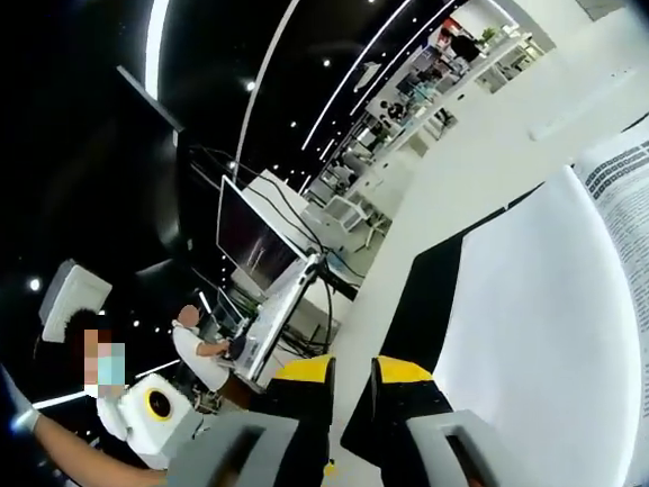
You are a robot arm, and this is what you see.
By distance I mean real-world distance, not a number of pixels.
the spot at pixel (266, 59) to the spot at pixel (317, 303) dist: 2.913 m
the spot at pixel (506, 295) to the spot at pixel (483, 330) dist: 0.039 m
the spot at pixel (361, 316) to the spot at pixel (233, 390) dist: 2.099 m
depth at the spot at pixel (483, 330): 0.167 m
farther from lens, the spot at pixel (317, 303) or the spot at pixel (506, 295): The spot at pixel (317, 303)
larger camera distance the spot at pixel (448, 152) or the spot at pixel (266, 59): The spot at pixel (266, 59)
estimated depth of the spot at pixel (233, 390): 1.821 m
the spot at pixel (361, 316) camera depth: 0.428 m
